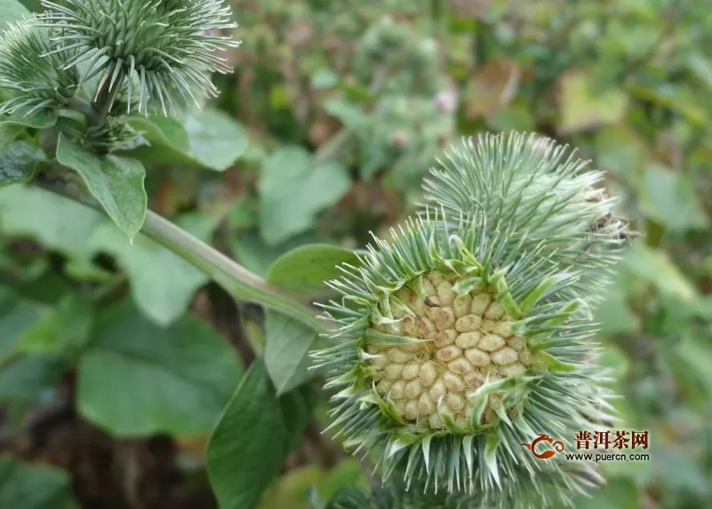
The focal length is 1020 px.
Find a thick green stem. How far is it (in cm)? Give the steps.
Pixel: (211, 263)
Edges: (36, 179), (324, 326)
Size in the image = sqrt((324 - 36)**2 + (326 - 179)**2) = 323 px
Actual size ~ 5.0 cm
Depth = focal length * actual size / size in the image = 1020 * 5.0 / 323 = 15.8 cm
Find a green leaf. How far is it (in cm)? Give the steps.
Pixel: (155, 374)
Edges: (78, 373), (237, 378)
Size in the image = sqrt((237 - 78)**2 + (378 - 373)**2) = 159 px
Actual size ~ 3.4 cm
Depth = focal length * actual size / size in the image = 1020 * 3.4 / 159 = 21.8 cm
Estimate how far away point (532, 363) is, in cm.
13.0
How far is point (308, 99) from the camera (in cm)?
27.0
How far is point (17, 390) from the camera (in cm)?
21.5
